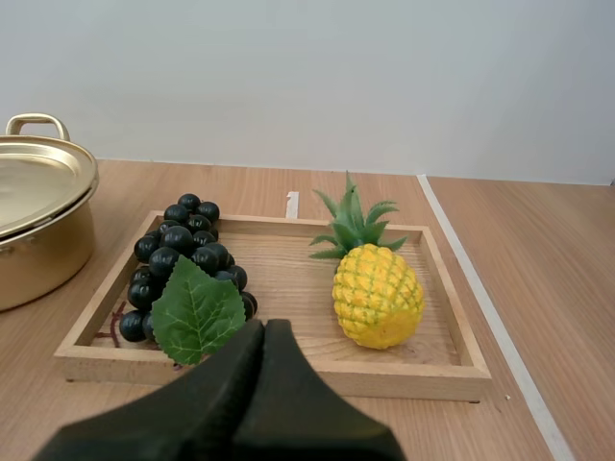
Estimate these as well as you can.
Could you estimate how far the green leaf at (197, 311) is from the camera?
21.8 cm.

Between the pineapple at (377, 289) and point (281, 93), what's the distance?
29.4 cm.

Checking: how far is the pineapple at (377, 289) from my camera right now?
22.2 cm.

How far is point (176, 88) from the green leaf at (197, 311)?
31.0 cm.

